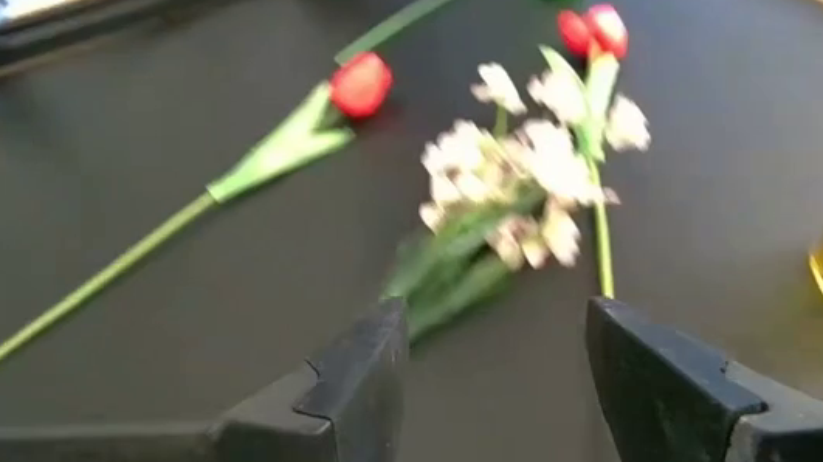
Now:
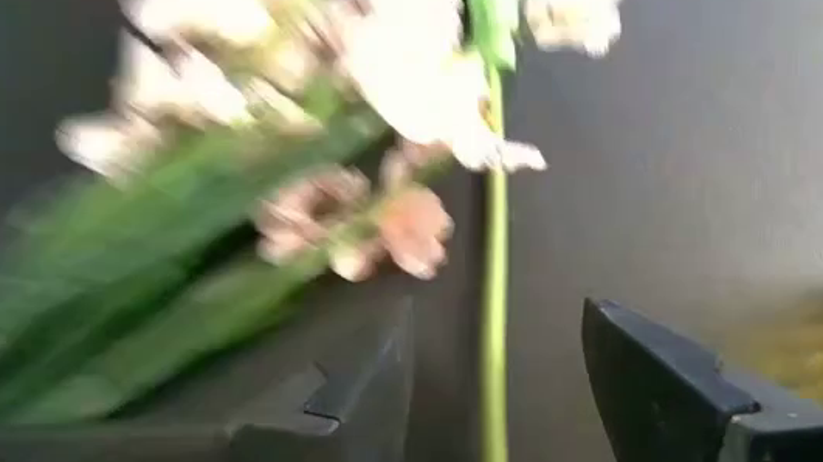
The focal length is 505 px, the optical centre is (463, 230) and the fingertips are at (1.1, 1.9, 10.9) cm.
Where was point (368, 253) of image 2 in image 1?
[541, 253]
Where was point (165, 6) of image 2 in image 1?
[438, 158]
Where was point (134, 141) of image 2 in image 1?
[440, 214]
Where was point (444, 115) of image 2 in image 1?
[569, 179]
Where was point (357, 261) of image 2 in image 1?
[537, 257]
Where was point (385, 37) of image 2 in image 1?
[542, 155]
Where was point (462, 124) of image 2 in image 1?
[579, 185]
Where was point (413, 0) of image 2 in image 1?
[548, 136]
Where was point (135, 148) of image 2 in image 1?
[441, 217]
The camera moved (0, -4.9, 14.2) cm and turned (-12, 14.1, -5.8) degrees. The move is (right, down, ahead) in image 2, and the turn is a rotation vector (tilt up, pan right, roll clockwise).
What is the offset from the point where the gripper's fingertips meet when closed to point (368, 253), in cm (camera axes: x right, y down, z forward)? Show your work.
Same point in image 1: (541, 253)
Lens distortion: small
Without the rotation = (541, 253) rotated by (12, -14.1, 5.8) degrees = (419, 148)
Disparity in y = 148 − 253 = -105 px
Pixels from centre = 148 − 230 = -82 px
Depth = (focal length × move down − pixels from centre × move ahead) ÷ disparity = (505 × (-4.9) − (-82) × 14.2) ÷ (-105) = (-2474.5 − (-1164.4)) ÷ (-105) = -1310.1 ÷ (-105) = 12.5 cm
Right of the camera = (x − centre x) × depth ÷ focal length = (368 − 463) × 12.5 ÷ 505 = -2.4 cm
Down from the camera = (y − centre y) × depth ÷ focal length = (253 − 230) × 12.5 ÷ 505 = 0.6 cm
Offset = (right, down, depth) − fingertips = (-2.4, 0.6, 12.5) − (1.1, 1.9, 10.9) = (-3.5, -1.3, 1.6) cm
Would the fingertips close on that exact spot? no
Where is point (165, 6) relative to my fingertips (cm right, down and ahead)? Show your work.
Same point in image 1: (438, 158)
Lens distortion: small
Without the rotation = (438, 158) rotated by (12, -14.1, 5.8) degrees = (318, 30)
Disparity in x = 318 − 165 = 153 px
Pixels from centre = 318 − 463 = -145 px
Depth = (focal length × move right − pixels from centre × move ahead) ÷ disparity = (505 × 0 − (-145) × 14.2) ÷ 153 = (0 − (-2059)) ÷ 153 = 2059 ÷ 153 = 13.5 cm
Right of the camera = (x − centre x) × depth ÷ focal length = (165 − 463) × 13.5 ÷ 505 = -8.0 cm
Down from the camera = (y − centre y) × depth ÷ focal length = (6 − 230) × 13.5 ÷ 505 = -6.0 cm
Offset = (right, down, depth) − fingertips = (-8.0, -6.0, 13.5) − (1.1, 1.9, 10.9) = (-9.1, -7.9, 2.6) cm
Would the fingertips close on that exact spot? no
